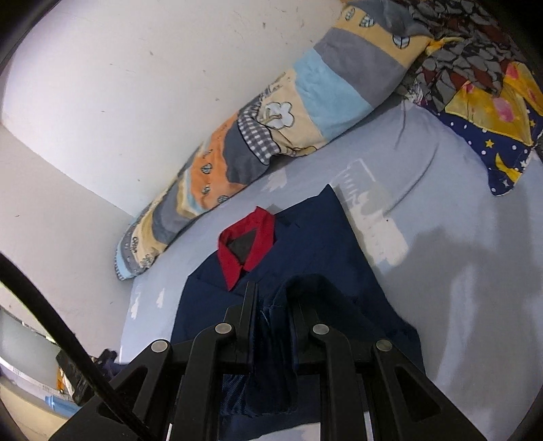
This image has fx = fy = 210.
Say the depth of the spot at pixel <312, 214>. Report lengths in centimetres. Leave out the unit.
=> 36.2
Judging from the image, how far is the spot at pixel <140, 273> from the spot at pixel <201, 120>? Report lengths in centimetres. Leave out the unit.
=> 91.2
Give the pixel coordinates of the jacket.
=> <322, 237>
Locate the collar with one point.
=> <234, 261>
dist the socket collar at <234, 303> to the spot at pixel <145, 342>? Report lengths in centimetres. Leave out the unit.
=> not in frame
